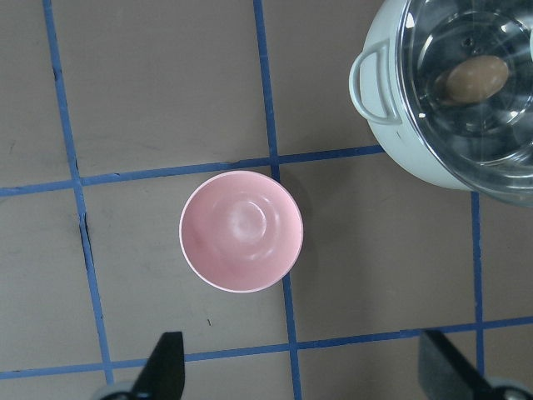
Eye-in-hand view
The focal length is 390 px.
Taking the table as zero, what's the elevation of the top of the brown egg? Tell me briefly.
It reaches 7.6 centimeters.
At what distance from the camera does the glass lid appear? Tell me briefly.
Depth: 38.2 centimeters.
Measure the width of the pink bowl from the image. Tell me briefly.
Roughly 13.4 centimeters.
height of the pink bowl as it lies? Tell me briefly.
Its top is 5.1 centimeters up.
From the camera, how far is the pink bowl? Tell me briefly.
It's roughly 46.1 centimeters from the lens.
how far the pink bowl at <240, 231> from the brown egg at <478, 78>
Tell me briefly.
Around 29.9 centimeters, point to point.
